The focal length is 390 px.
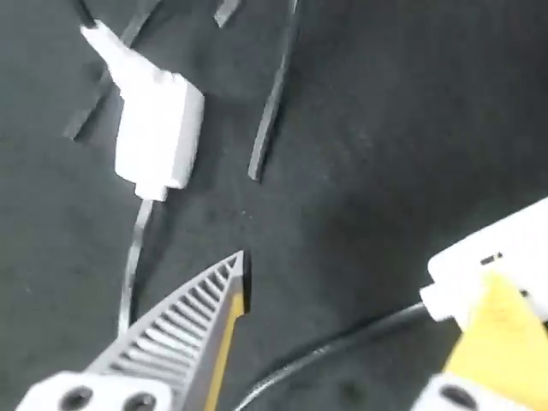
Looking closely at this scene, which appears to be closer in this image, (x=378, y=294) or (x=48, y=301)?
(x=378, y=294)

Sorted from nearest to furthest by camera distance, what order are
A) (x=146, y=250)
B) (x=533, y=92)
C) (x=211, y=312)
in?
1. (x=211, y=312)
2. (x=533, y=92)
3. (x=146, y=250)

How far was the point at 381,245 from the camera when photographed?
162 millimetres

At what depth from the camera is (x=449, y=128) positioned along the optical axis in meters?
0.157

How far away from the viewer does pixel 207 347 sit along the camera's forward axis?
3.72 inches

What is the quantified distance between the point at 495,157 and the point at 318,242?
0.077m

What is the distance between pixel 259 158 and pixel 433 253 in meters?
0.085

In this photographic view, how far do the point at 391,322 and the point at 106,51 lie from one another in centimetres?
18.7

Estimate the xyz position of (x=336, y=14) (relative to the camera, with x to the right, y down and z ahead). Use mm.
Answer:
(33, -84, 177)

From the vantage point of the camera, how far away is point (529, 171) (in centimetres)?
14.6

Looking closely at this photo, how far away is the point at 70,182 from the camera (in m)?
0.225

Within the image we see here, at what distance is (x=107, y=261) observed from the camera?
0.211 m

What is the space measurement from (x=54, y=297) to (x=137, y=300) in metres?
0.058

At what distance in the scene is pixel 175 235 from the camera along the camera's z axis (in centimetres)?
19.7

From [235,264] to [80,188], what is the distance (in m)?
0.139

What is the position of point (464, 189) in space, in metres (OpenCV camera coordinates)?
(0.078, -0.004, 0.154)

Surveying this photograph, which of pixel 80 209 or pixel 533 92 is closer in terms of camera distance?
pixel 533 92

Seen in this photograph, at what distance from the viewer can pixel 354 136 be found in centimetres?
17.0

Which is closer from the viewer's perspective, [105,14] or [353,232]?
[353,232]

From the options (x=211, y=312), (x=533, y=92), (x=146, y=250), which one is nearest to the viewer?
(x=211, y=312)

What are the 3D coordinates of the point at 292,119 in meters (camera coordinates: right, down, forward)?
(0.013, -0.037, 0.180)

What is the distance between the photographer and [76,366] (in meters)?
0.212

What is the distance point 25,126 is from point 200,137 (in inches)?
4.91
